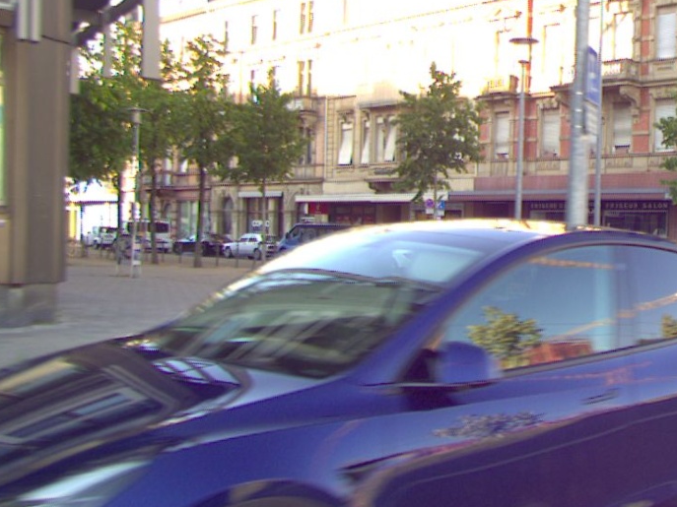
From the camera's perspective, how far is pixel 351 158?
2122 inches

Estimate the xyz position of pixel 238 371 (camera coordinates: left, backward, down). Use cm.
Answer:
(31, -335, 38)

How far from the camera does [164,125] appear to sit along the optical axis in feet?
133

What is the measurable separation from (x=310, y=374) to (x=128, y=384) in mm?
597

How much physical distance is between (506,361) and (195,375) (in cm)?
104

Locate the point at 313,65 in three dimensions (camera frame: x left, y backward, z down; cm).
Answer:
(119, -5624, -1011)

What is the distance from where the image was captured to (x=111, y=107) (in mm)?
36903

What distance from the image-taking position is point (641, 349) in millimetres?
3941

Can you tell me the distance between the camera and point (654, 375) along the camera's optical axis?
3.88 metres

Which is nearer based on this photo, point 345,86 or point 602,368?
point 602,368

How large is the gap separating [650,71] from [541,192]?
21.6ft

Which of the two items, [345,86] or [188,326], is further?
[345,86]

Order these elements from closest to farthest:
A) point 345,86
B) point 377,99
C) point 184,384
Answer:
1. point 184,384
2. point 377,99
3. point 345,86

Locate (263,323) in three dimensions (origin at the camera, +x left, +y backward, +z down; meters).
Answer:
(0.31, -4.46, 0.30)

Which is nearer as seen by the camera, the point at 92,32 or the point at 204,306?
the point at 204,306

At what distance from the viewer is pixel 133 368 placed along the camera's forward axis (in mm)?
3587

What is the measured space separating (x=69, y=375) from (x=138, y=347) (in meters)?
0.31

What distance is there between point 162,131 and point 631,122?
19368 mm

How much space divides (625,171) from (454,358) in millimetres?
37513

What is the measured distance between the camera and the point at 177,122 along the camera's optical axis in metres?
39.6

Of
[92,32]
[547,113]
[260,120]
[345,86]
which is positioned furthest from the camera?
[345,86]

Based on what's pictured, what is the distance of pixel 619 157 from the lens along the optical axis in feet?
129

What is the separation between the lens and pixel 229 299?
451 cm
